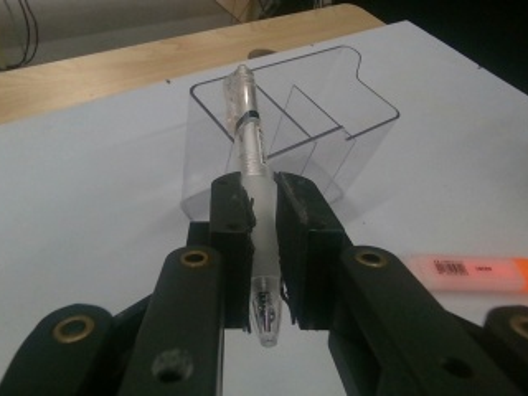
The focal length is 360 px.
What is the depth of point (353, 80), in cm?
24.8
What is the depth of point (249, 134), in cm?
11.8
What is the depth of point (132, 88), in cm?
37.8
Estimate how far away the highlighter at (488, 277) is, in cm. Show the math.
Physical span ≈ 2.4 cm
Edge pixels: (488, 291), (489, 258)
Span in the image = √((489 − 488)² + (291 − 258)²) = 33 px
Distance = focal length × physical span / span in the image = 360 × 2.4 / 33 = 26.2 cm
